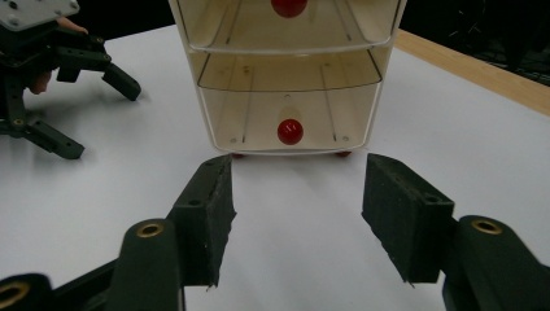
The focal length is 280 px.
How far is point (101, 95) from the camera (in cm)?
32.9
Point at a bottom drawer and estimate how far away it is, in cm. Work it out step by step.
Location: (289, 121)
Edge pixels: (202, 104), (376, 100)
Span in pixels = sqrt((376 - 202)^2 + (104 - 100)^2) = 174 px
Actual span: about 12.1 cm
Distance = focal length * actual span / span in pixels = 280 * 12.1 / 174 = 19.5 cm
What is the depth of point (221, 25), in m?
0.159
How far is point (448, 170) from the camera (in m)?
0.230
